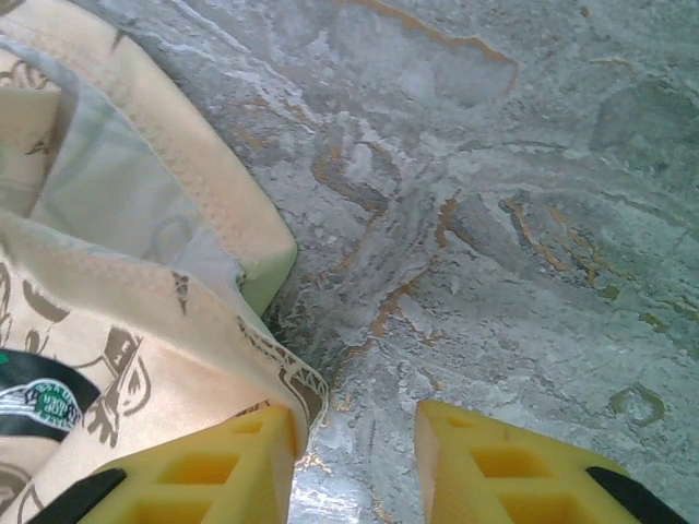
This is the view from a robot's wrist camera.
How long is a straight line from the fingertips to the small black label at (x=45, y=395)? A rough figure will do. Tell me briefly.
From the fingertips, the distance to the small black label at (x=45, y=395) comes to 10 cm.
